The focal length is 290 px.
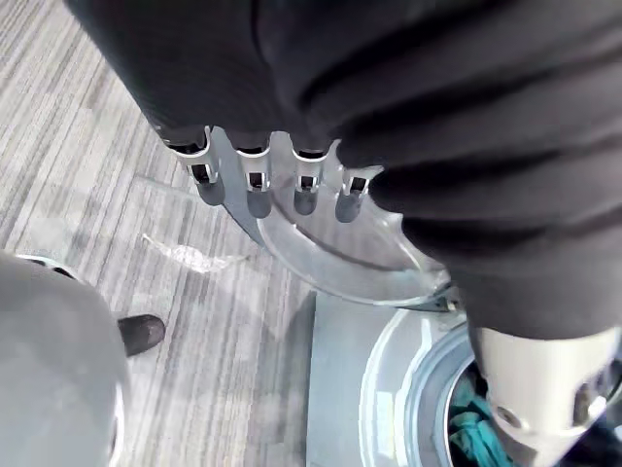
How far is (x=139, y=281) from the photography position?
598 millimetres

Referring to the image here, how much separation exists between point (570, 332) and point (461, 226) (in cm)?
5.1

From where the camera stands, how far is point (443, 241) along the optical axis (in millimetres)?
79

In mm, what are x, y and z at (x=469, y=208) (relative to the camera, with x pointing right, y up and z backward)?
(34, 8, -66)

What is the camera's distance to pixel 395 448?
0.421 metres

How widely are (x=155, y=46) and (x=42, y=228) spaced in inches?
26.19

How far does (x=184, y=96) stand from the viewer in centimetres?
7.9

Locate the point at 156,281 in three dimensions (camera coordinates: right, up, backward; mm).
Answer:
(-336, -80, -614)

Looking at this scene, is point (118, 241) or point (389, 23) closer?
point (389, 23)

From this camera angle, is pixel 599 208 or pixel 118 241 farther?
pixel 118 241

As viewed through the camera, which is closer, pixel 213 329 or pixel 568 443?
pixel 568 443

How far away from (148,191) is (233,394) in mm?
477

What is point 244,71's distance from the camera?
2.63 inches

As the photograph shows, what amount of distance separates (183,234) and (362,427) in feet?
1.703

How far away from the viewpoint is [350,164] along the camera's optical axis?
0.079m

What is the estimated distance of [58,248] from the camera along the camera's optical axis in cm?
54.1

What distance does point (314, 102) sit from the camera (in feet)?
0.219

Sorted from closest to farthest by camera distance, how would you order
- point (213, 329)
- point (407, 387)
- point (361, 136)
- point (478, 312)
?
point (361, 136) → point (478, 312) → point (407, 387) → point (213, 329)

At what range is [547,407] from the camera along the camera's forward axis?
0.151 m

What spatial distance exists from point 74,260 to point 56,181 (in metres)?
0.160

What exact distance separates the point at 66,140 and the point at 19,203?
152 mm

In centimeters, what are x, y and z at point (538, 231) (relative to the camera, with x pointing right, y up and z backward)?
(4.8, 0.3, -6.4)

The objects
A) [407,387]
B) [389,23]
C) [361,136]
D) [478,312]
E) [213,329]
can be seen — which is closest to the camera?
[389,23]
